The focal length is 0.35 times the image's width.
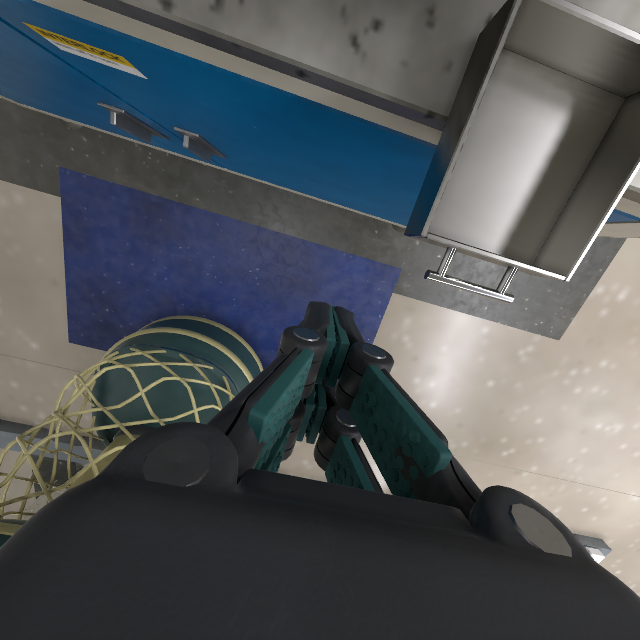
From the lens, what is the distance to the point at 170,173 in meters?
0.783

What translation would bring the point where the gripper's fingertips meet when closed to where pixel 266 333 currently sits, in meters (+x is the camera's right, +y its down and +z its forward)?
(-0.206, 0.032, 0.840)

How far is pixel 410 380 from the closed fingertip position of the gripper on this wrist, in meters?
1.023

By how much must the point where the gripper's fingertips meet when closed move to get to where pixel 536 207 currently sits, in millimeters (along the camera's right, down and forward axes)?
(131, -88, 23)

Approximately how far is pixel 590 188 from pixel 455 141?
8.8cm

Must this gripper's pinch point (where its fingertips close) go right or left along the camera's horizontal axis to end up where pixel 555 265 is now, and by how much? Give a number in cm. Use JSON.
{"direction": "right", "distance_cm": 13.9}

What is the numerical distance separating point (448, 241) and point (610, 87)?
0.115m

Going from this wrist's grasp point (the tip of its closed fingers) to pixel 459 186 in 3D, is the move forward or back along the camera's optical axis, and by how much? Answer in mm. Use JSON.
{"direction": "forward", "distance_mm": 19}

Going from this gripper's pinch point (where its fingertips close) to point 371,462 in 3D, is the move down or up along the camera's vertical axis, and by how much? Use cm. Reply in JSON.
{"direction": "down", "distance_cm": 66.3}

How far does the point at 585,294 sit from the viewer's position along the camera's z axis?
0.927 metres

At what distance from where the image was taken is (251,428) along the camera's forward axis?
49mm

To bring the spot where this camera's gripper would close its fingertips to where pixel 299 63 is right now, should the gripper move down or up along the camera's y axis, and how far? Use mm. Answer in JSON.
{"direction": "up", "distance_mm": 154}

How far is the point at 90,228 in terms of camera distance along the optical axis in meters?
0.835

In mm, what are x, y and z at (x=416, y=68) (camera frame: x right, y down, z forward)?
(51, -132, 131)

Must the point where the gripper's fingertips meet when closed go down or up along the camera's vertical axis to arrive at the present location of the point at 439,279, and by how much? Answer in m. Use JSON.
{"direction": "up", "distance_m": 0.044}

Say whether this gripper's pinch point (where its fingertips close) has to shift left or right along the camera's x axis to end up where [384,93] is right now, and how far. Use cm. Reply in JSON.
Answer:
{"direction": "right", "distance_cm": 3.5}

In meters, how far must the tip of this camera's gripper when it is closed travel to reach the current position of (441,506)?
0.088

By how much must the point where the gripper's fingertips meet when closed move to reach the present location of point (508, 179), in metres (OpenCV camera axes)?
(0.110, -0.102, 0.018)

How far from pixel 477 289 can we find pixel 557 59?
0.116 metres

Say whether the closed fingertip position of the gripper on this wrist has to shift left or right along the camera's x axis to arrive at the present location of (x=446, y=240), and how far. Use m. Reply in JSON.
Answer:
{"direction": "right", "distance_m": 0.067}
